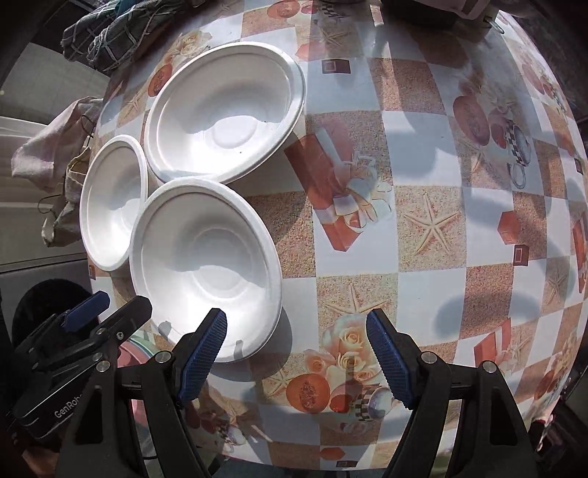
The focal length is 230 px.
- Please tell me the depth of the point at [385, 223] as seen from the camera. Use a full sentence.
- The point at [385, 223] lies at roughly 17.3 centimeters from the camera.
- How far off is the point at [185, 130] from whoever took this picture? Use a full sentence.
- Along the camera's viewing axis, the point at [185, 130] is 18.6 centimeters out.
- Depth reading at the point at [181, 280]? Use a full sentence.
- Measured from the camera, the point at [181, 280] is 20.0 centimeters away.
- For this image, determine the depth of the point at [372, 161]. Use a full sentence.
- In this image, the depth of the point at [372, 161] is roughly 17.0 centimeters.
- what is distance of the point at [352, 142] to the camera
Use a full sentence.
- The camera sees the point at [352, 142] at a depth of 17.1 centimeters.
- What distance separates the point at [172, 165] from the camera? Tell me briefly.
- The depth of the point at [172, 165] is 15.7 centimeters.
- Tell me the distance between the camera and the point at [369, 247]. Use a full sentence.
- The picture puts the point at [369, 247] at a depth of 17.7 centimeters.
- What's the spatial distance between the point at [385, 223] and the point at [369, 247]? Use a full sentence.
- Measured point to point, the point at [385, 223] and the point at [369, 247] are 2.4 centimeters apart.
